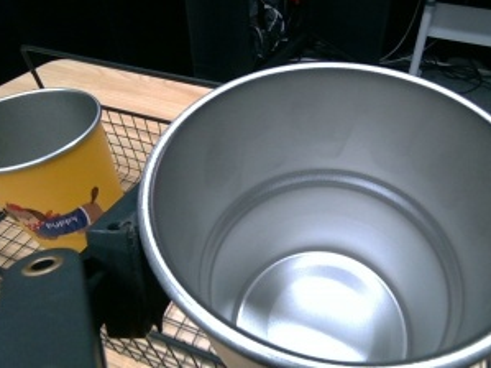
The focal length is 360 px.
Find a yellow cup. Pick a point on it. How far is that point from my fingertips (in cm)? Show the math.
Where the fingertips would meet: at (328, 191), depth ≈ 11.2 cm
Yellow cup: at (30, 147), depth ≈ 25.4 cm
Forward = object depth − fingertip depth = 25.4 − 11.2 = 14.2 cm
Right of the fingertips ≈ -20.2 cm
Down from the fingertips ≈ -2.3 cm
Straight-line distance = √(forward² + right² + down²) = √(14.2² + (-20.2)² + (-2.3)²) = 24.8 cm
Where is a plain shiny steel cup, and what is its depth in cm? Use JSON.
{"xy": [347, 216], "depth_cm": 11.5}
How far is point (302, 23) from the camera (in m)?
1.876
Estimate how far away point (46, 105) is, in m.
0.248
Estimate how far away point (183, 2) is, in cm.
142.0
